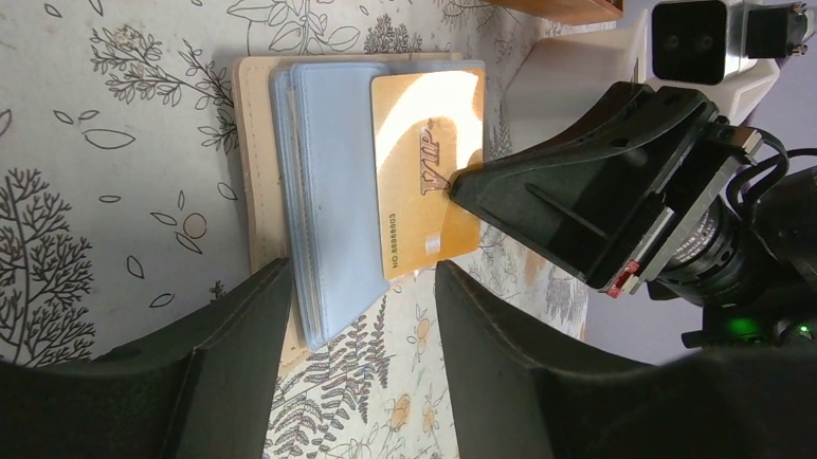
Question: Q: lateral offset of the gold card at (425,104) from the end effector's fingertips. [cm]
Answer: right by 2.4

Question: How far ahead of your fingertips is the gold card at (425,104), counting only the way the gripper faces? [cm] Number only.
Answer: 7.0

